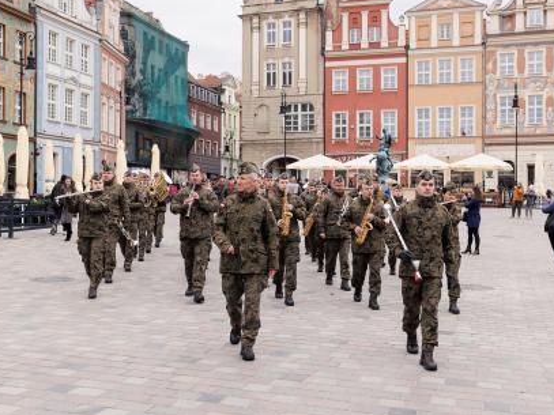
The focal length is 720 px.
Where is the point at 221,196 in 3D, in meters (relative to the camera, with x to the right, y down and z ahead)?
(-1.47, -0.29, 19.04)

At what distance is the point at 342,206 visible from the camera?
36.4ft

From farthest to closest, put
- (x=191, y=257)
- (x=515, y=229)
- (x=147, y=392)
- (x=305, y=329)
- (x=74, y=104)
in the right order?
(x=74, y=104), (x=515, y=229), (x=191, y=257), (x=305, y=329), (x=147, y=392)

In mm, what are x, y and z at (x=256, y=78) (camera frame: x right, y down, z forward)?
(-1464, -9233, 51424)

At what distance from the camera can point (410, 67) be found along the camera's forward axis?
158 ft

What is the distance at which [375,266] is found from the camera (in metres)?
9.84

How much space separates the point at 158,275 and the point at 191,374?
657cm

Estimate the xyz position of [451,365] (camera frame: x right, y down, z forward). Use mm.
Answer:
(1580, 1432, 6640)

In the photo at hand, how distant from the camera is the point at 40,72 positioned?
3734cm

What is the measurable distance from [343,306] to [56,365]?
4390 mm

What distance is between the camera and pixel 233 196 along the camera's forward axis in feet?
24.1

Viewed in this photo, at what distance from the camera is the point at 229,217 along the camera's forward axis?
7209 millimetres

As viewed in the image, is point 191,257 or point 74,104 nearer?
point 191,257

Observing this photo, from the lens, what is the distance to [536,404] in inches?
215

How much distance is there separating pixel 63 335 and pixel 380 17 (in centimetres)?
4443

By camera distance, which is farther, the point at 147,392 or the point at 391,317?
the point at 391,317

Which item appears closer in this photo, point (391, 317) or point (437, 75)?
point (391, 317)

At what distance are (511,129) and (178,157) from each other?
25.3 m

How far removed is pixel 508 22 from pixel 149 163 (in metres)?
26.3

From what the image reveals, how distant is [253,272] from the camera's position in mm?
6909

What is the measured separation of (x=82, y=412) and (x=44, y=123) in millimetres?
35192

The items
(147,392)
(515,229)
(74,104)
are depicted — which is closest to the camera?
(147,392)

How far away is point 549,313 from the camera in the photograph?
30.7ft
